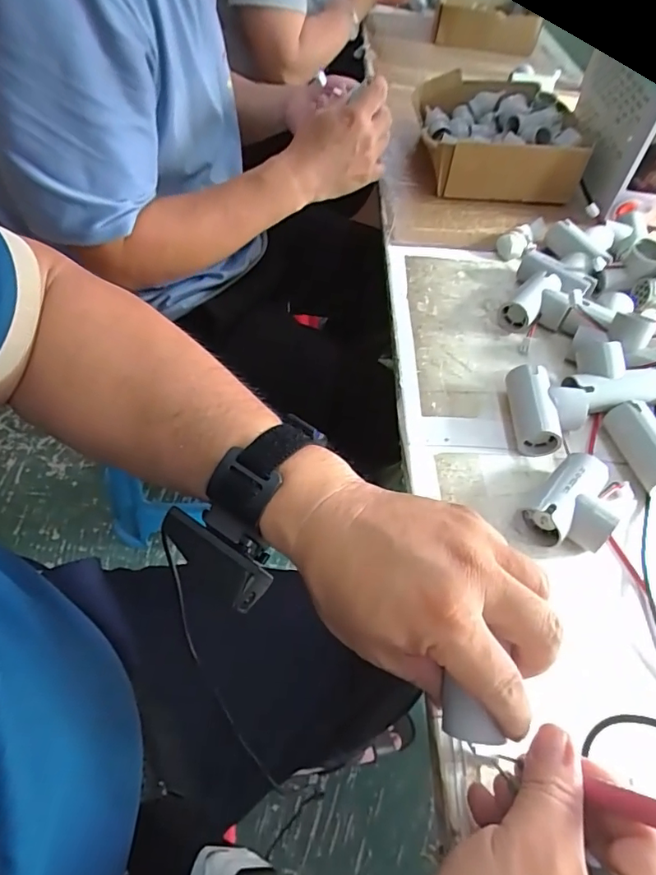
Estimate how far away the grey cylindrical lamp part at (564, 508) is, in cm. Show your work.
Opposite edges: (602, 462), (549, 539)
True span: about 6.7 cm
Span in the image = sqrt((602 - 549)^2 + (539 - 462)^2) = 93 px
Focal length: about 510 px
Depth = focal length * true span / span in the image = 510 * 6.7 / 93 = 36.7 cm
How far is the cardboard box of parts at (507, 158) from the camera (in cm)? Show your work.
Opposite edges: (424, 147), (591, 147)
True span: about 23.7 cm
Span in the image = 591 - 424 = 167 px
Depth = focal length * true span / span in the image = 510 * 23.7 / 167 = 72.4 cm
